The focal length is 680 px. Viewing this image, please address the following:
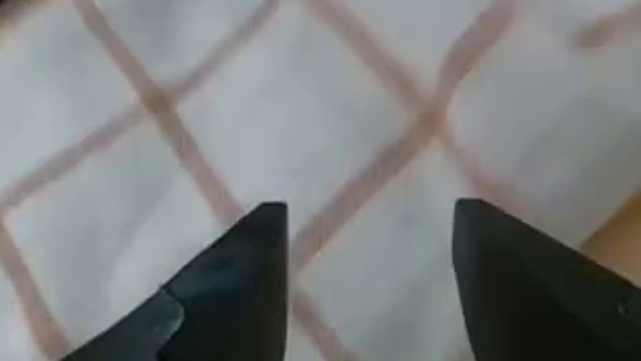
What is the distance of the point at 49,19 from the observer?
0.710ft

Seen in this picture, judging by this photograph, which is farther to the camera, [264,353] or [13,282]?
[13,282]

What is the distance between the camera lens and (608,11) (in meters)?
0.161

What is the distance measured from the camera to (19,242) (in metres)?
0.182

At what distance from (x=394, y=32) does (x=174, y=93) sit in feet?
0.217

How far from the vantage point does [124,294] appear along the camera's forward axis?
0.175 metres

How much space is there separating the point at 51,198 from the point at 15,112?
3.4cm

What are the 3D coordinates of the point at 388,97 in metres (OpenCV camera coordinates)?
(0.017, -0.021, 0.171)

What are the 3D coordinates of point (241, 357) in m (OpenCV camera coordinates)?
(-0.008, 0.017, 0.067)

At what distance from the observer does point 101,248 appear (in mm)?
179

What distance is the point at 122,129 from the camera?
19.2 centimetres

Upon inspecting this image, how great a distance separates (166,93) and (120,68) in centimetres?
1.9

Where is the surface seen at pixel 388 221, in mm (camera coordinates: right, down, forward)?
(16, 9, 166)

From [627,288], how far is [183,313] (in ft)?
0.157

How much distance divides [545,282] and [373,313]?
0.092 m

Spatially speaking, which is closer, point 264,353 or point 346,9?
point 264,353

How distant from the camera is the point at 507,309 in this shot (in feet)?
0.285

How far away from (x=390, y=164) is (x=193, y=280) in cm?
9.8

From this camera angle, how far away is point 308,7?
0.619 feet

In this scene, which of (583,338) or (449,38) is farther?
(449,38)

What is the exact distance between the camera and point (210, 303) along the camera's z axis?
0.233ft
